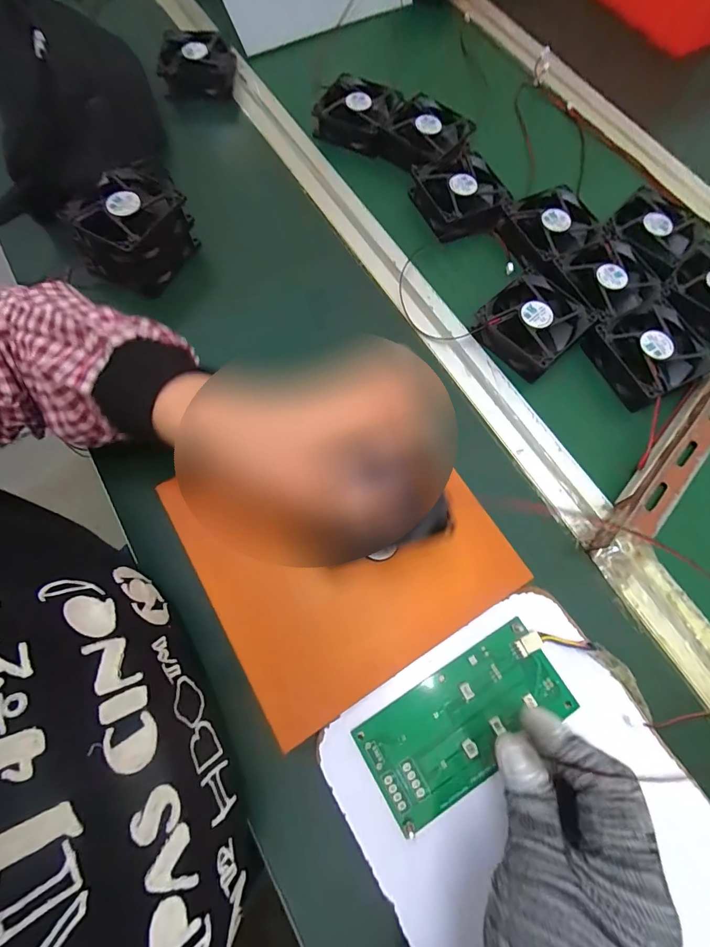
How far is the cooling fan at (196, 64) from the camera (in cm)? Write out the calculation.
Edge pixels: (156, 65), (236, 64)
Actual size ≈ 9.6 cm
Size in pixels = √((236 − 156)² + (65 − 64)²) = 80 px
Focal length ≈ 410 px
Depth = focal length × actual size / size in pixels = 410 × 9.6 / 80 = 49.2 cm
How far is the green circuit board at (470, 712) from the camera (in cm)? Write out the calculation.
Edge pixels: (379, 789), (555, 668)
Actual size ≈ 13.6 cm
Size in pixels = √((555 − 379)² + (789 − 668)²) = 214 px
Depth = focal length × actual size / size in pixels = 410 × 13.6 / 214 = 26.1 cm
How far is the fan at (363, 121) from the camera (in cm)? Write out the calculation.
Edge pixels: (318, 99), (385, 124)
Actual size ≈ 8.2 cm
Size in pixels = √((385 − 318)² + (124 − 99)²) = 72 px
Depth = focal length × actual size / size in pixels = 410 × 8.2 / 72 = 46.7 cm
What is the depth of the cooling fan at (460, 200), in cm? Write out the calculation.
Edge pixels: (437, 161), (485, 233)
Actual size ≈ 9.0 cm
Size in pixels = √((485 − 437)² + (233 − 161)²) = 87 px
Depth = focal length × actual size / size in pixels = 410 × 9.0 / 87 = 42.4 cm
